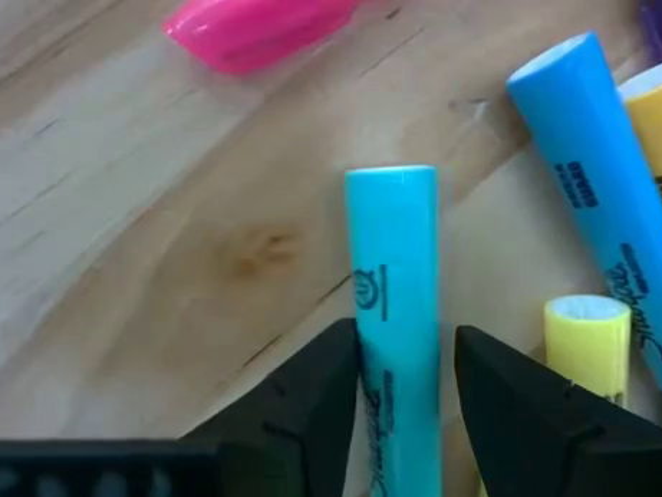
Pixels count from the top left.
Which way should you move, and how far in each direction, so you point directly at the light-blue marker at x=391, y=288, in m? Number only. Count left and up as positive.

[+0.004, +0.020]

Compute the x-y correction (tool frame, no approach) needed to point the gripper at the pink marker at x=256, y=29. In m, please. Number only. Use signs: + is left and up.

[+0.029, +0.066]

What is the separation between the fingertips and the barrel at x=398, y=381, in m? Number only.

0.016

